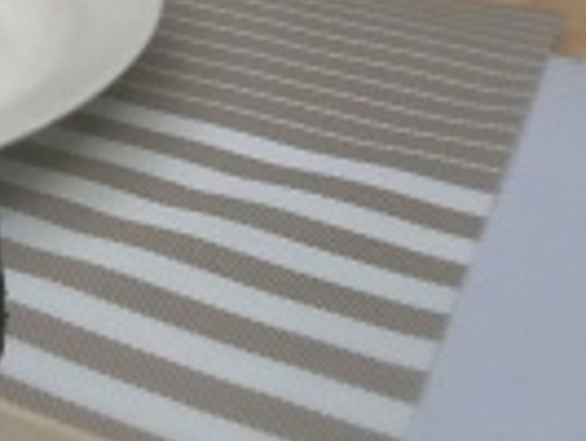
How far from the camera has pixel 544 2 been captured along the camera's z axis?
453 millimetres

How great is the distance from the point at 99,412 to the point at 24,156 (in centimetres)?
11.4

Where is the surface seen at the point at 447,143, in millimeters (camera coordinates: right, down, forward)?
(54, -27, 335)

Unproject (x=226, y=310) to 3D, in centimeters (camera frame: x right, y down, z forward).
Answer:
(-1.9, 2.5, 27.7)

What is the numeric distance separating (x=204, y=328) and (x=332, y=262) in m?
0.045

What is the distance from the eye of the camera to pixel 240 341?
26.9 cm

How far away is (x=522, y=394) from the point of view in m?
0.256

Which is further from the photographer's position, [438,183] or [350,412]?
[438,183]

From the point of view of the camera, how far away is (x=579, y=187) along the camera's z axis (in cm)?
31.9

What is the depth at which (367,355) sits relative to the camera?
265 millimetres

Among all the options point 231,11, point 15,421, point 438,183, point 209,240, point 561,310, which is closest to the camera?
point 15,421

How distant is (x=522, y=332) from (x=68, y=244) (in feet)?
0.453

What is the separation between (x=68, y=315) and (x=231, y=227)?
0.058 m

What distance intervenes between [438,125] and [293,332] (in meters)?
0.110

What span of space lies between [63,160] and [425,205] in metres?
0.123

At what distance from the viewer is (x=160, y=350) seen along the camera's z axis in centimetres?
26.6

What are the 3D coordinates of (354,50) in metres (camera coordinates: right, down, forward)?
(0.025, -0.069, 0.384)

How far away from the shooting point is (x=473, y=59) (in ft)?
1.242

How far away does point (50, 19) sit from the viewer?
0.371 meters

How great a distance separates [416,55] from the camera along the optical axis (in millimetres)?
380

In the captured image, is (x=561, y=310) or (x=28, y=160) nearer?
(x=561, y=310)

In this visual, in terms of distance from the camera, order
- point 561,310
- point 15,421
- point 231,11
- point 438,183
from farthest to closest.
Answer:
1. point 231,11
2. point 438,183
3. point 561,310
4. point 15,421
